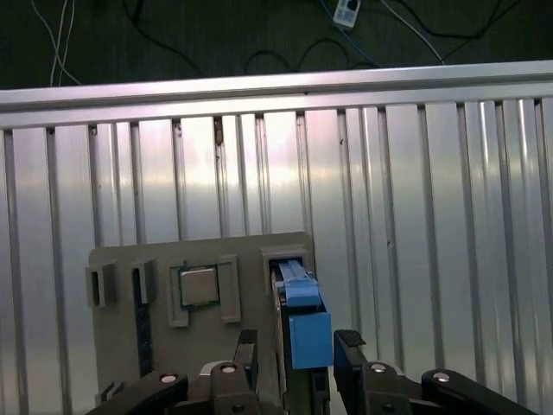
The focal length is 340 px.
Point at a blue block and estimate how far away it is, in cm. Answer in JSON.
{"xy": [309, 328], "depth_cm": 16.8}
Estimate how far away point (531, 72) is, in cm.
33.5
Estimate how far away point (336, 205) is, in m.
0.331
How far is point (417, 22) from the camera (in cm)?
118.9
